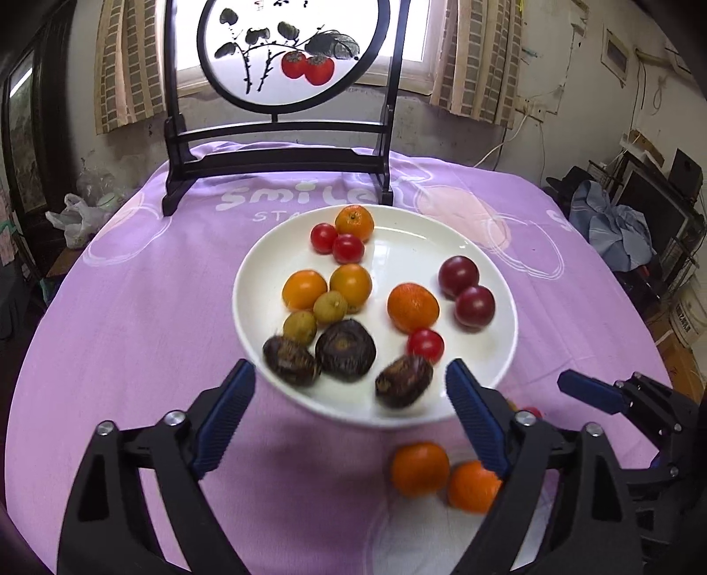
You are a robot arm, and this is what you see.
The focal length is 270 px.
**Question:** distance from camera to the surface at <472, 148>? (Unit: cm) Reply in plain English.
**Answer:** The surface at <472, 148> sits about 94.3 centimetres away.

**Question:** In this image, which is closer: the surface at <132, 293> or the surface at <550, 245>? Reply in plain English.
**Answer:** The surface at <132, 293> is closest.

**Question:** Please give distance of the surface at <558, 218> from the surface at <132, 293>. (Unit: cm) Reply in plain English.
**Answer:** It comes to 71.7 centimetres.

**Question:** camera to the surface at <342, 342> distance pls
(Unit: cm) Reply in plain English.
**Answer:** The surface at <342, 342> sits about 19.1 centimetres away.

**Question:** What's the depth to the surface at <212, 317>? (Unit: cm) Reply in plain English.
**Answer:** 22.4 centimetres, roughly.

**Question:** how far away is the surface at <234, 171> from the camera in this shot
(Unit: cm) Reply in plain English.
**Answer:** Roughly 38.5 centimetres.

**Question:** Please estimate how far the surface at <234, 171> lies from the surface at <472, 148>. (Unit: cm) Reply in plain English.
**Answer:** approx 98.2 centimetres

**Question:** If I'm looking through this camera, how far away is the surface at <558, 218>? (Unit: cm) Reply in plain English.
**Answer:** About 42.8 centimetres.

